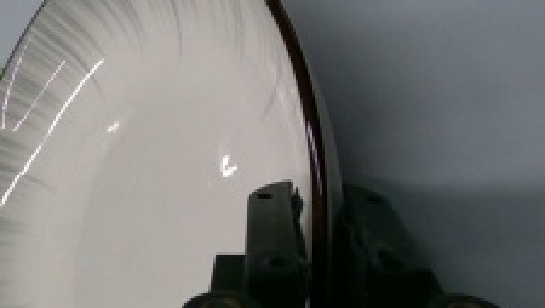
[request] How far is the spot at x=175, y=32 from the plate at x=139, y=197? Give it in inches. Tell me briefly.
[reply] The distance is about 2.2 inches.
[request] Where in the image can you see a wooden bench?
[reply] I can't see the wooden bench here.
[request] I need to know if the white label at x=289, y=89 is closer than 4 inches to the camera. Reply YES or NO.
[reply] The camera can't see the white label from here.
